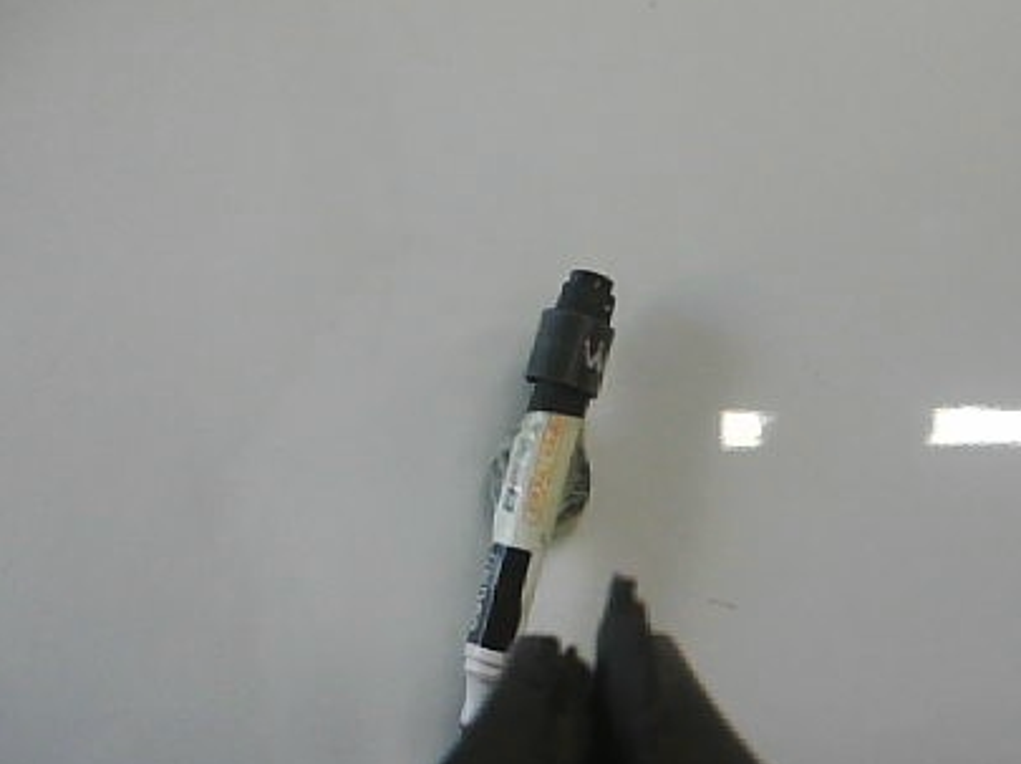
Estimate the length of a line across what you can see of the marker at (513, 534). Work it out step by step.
Real size: about 12.3 cm
Opposite edges: (464, 692), (595, 274)
Size in the image = sqrt((595 - 464)^2 + (692 - 274)^2) = 438 px
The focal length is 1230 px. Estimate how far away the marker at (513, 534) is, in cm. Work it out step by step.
Distance = focal length * real size / size in the image = 1230 * 12.3 / 438 = 34.5 cm
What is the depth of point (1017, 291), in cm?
36.8
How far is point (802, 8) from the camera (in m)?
0.38
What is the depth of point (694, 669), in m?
0.36
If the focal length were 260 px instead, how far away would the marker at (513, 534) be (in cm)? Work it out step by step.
Distance = focal length * real size / size in the image = 260 * 12.3 / 438 = 7.3 cm
